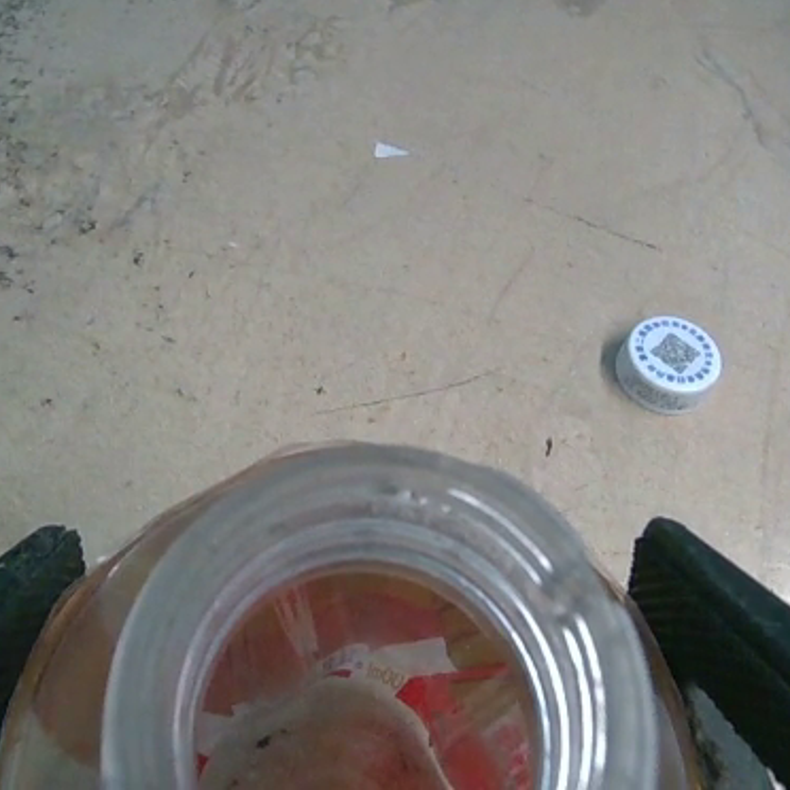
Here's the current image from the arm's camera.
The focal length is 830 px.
To slide the white cap seen at column 670, row 364 away from the labelled bottle seen at column 362, row 614, which way should I push it, right or left, from the camera's view?
=> Right
For a person facing the camera, which one is on their right, the white cap seen at column 670, row 364 or the labelled bottle seen at column 362, row 614?
=> The labelled bottle
